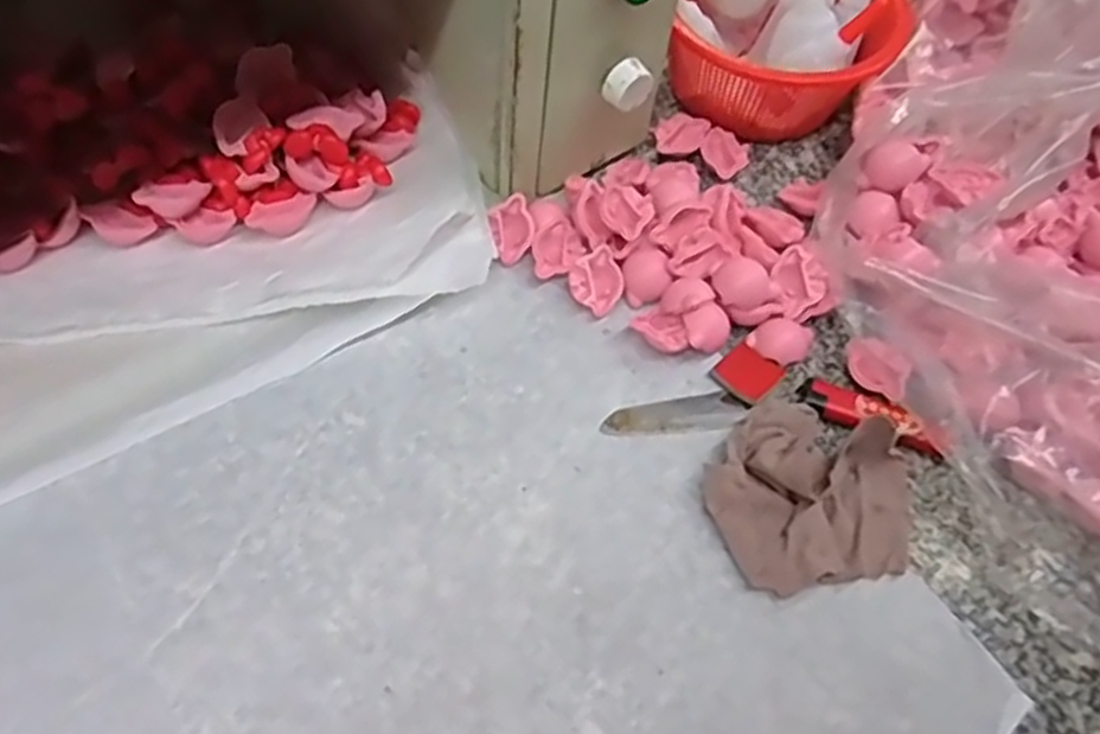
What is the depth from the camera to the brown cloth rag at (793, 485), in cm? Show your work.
Edges: (701, 497), (910, 497)
Physical size parallel to the image plane ≈ 9.8 cm
Size in the image = 910 − 701 = 209 px
Focal length ≈ 900 px
Distance = focal length × physical size ÷ size in the image = 900 × 9.8 ÷ 209 = 42.2 cm
